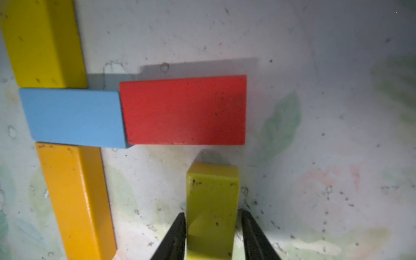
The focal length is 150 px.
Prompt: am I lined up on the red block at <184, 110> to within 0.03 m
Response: No.

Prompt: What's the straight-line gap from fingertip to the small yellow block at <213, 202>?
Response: Around 2.5 cm.

